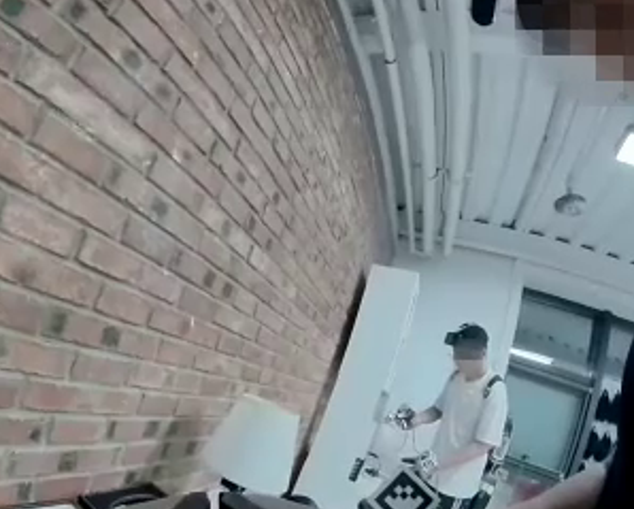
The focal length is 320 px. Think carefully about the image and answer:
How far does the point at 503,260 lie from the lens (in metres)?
2.98

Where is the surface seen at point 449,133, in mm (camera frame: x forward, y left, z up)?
(1786, -724, 653)

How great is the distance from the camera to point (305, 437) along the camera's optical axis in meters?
1.64

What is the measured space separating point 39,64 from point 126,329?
0.43 meters

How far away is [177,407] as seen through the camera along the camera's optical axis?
0.61 m

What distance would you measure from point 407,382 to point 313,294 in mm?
1693

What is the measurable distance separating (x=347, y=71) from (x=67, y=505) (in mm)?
1712

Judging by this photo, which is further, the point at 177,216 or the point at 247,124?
the point at 247,124

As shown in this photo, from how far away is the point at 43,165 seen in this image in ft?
1.04

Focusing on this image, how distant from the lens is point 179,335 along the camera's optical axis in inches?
23.73

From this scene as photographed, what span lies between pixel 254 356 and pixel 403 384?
6.592 ft

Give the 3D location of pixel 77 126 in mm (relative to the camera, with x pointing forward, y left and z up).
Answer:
(361, 311, 198)

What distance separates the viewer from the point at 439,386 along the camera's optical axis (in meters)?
2.52

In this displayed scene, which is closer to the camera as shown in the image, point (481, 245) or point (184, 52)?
point (184, 52)

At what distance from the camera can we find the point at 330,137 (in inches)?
49.89

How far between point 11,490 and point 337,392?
161.5 cm

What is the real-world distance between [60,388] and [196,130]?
1.741 ft

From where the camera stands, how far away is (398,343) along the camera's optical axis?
1757 millimetres

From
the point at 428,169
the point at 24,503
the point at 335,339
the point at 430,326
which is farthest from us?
the point at 430,326

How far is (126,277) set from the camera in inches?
18.20

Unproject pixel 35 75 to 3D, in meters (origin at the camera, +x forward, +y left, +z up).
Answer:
(0.293, 0.326, 0.256)

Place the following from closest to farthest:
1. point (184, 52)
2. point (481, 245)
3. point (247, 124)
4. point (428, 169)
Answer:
point (184, 52) → point (247, 124) → point (428, 169) → point (481, 245)

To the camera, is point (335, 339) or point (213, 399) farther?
point (335, 339)
